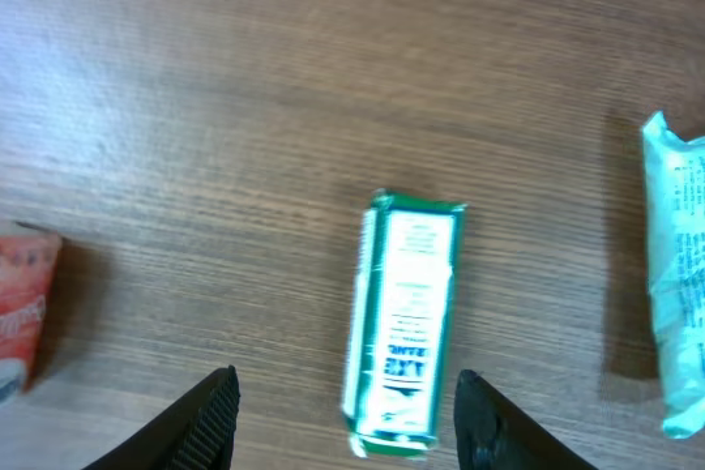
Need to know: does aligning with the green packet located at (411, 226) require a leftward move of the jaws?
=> No
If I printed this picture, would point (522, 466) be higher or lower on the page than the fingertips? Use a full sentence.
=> Point (522, 466) is lower in the picture.
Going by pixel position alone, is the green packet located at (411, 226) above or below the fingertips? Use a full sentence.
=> The green packet located at (411, 226) appears above the fingertips in the camera image.
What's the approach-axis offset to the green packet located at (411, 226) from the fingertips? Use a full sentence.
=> Ignoring sideways offset, the green packet located at (411, 226) is ahead of the fingertips along the approach axis by 0.070m.
